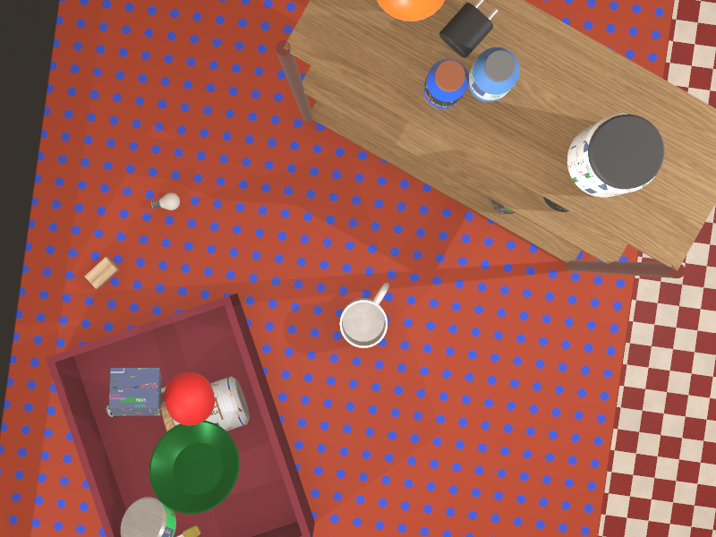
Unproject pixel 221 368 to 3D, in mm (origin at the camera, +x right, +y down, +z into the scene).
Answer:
(-225, 164, 1884)

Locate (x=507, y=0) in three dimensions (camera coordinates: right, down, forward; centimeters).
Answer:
(16.3, -29.3, 125.3)

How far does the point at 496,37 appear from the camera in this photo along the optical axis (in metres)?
1.253

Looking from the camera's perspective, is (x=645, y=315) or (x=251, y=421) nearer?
(x=251, y=421)

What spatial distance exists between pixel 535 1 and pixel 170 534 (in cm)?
103.3

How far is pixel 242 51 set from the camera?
1.881 meters

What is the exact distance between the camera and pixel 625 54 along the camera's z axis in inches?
74.04

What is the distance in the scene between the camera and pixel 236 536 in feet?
6.190

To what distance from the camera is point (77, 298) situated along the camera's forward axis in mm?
1885

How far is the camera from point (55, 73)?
6.171ft

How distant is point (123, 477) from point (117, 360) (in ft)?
0.635

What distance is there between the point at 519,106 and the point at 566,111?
52mm

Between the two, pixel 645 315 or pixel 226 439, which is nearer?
pixel 226 439

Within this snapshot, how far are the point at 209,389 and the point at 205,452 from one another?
0.114 metres

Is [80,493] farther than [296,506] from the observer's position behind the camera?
Yes

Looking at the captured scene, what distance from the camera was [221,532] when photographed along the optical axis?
1887 millimetres

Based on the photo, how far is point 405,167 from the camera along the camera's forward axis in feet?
6.142
